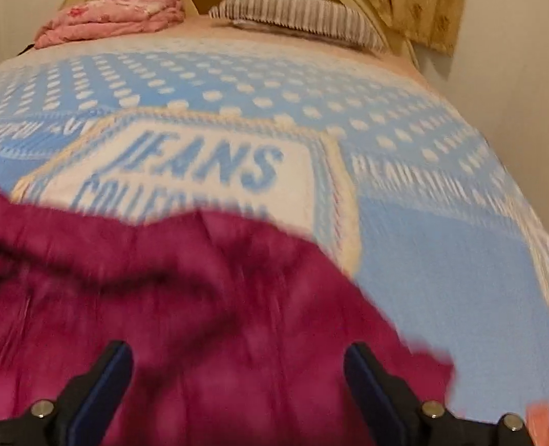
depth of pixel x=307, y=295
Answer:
It's roughly 6.6 inches from the lens.
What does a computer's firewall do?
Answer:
It monitors network traffic and blocks connections that its rules don't allow.
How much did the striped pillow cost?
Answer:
I can't tell the pillow's price from a photo.
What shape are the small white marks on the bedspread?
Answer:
Round dots
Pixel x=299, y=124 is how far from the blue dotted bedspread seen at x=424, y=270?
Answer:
It comes to 9.6 inches.
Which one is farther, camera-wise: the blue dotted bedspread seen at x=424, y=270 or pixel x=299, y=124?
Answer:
pixel x=299, y=124
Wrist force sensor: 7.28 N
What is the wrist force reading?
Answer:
The wrist force sensor reads 7.28 N.
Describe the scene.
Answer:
A bed with a blue and white patterned cover fills most of the view, with a striped pillow and a folded pink item at the far end. A crumpled dark pink cloth lies in the foreground, between two dark gripper fingers. A pale wall and a bit of yellowish patterned fabric are in the background.
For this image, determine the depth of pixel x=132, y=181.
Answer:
It's about 10.5 inches away.
